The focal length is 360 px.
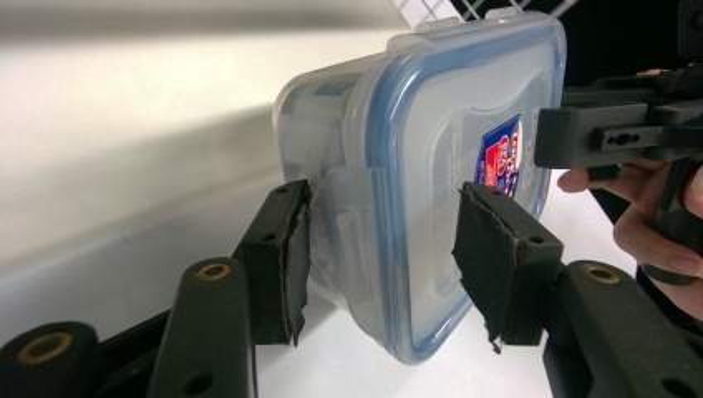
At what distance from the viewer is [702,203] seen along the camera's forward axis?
0.518 feet

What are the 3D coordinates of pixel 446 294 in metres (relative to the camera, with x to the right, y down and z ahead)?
(0.033, 0.033, 0.125)

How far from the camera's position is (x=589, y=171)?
0.206 meters

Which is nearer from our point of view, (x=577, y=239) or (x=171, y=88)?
(x=171, y=88)

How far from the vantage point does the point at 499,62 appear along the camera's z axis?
11.3cm

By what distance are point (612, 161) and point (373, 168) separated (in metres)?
0.119

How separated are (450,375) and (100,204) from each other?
18.2 centimetres

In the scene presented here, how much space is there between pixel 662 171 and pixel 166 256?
0.260 m

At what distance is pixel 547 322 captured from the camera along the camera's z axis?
2.84 inches

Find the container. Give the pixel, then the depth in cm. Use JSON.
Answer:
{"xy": [448, 166], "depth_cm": 10.1}

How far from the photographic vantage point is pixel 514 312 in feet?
0.250

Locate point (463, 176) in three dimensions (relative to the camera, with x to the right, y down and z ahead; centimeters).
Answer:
(3.4, -0.7, 11.1)

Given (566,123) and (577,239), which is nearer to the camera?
(566,123)

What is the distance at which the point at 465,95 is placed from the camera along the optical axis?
101 millimetres

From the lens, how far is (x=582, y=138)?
5.47 inches

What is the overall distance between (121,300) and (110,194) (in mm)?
38

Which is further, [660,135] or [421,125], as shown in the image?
[660,135]

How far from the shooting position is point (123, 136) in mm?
139
